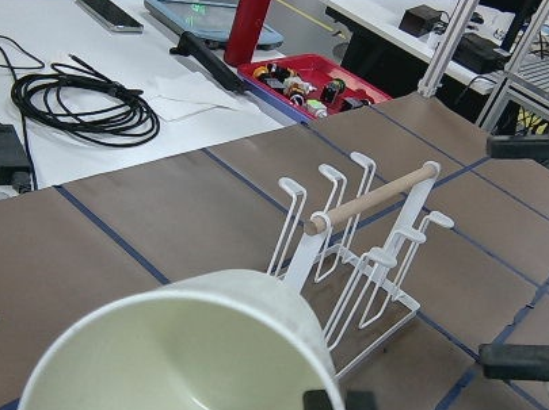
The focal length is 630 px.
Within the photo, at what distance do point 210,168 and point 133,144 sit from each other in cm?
19.2

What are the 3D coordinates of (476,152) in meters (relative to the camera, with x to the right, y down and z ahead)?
(0.405, -0.106, 1.245)

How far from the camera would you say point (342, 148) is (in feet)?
3.495

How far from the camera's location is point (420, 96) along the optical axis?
4.618ft

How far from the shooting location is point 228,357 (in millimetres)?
214

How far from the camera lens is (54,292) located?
605mm

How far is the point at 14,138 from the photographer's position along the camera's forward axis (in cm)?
86.8

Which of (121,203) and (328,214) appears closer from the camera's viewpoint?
(328,214)

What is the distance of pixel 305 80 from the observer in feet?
4.677

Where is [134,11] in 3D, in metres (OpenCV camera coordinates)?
(-0.322, -0.449, 1.468)

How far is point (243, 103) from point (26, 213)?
638mm

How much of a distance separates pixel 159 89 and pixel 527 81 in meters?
1.185

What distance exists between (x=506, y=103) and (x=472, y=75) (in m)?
0.136

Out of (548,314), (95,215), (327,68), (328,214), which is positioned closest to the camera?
(328,214)

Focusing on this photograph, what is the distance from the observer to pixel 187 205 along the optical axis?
0.789 m

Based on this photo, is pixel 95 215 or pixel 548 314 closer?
pixel 95 215

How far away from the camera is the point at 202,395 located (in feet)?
0.666

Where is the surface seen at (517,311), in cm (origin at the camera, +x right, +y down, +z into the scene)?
(32.4, 14.3, 82.7)

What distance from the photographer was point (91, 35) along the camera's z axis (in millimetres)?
1286

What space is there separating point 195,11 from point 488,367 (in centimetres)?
137.9

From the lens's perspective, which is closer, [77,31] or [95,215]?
[95,215]

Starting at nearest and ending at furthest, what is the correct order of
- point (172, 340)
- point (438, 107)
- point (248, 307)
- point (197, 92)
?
point (248, 307) < point (172, 340) < point (197, 92) < point (438, 107)

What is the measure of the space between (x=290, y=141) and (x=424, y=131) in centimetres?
35.6
